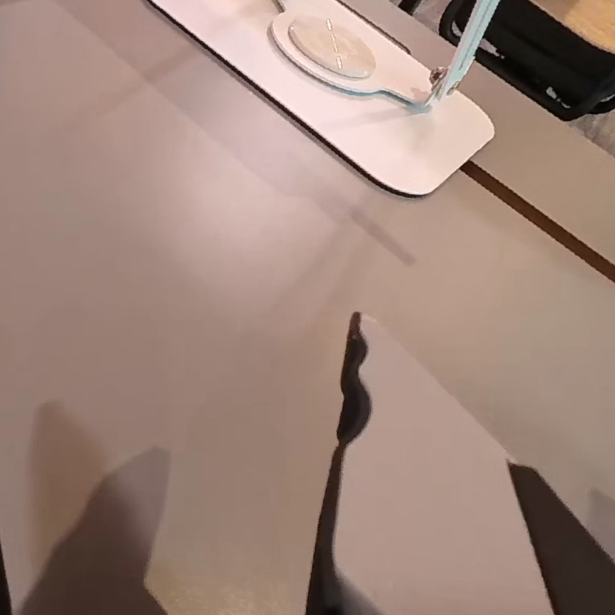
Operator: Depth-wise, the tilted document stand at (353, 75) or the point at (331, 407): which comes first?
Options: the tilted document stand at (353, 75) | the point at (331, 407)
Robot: the point at (331, 407)
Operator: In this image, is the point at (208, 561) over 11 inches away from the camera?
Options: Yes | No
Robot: No
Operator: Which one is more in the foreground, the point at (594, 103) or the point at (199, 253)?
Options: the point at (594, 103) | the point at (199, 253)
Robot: the point at (199, 253)
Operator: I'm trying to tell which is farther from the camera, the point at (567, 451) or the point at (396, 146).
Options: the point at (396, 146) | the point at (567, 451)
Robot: the point at (396, 146)
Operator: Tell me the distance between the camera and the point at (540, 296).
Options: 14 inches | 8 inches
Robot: 14 inches
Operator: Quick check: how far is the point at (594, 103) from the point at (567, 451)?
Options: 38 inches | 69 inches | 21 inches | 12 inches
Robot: 69 inches
